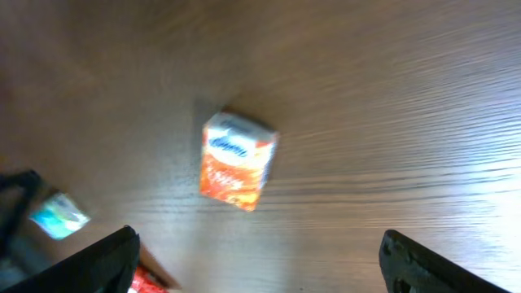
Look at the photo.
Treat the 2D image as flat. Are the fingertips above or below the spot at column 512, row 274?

above

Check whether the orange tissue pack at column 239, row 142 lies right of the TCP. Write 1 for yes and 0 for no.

0

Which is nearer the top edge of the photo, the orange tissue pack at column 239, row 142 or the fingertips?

the orange tissue pack at column 239, row 142

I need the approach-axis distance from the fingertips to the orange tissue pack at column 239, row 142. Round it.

0.11 metres

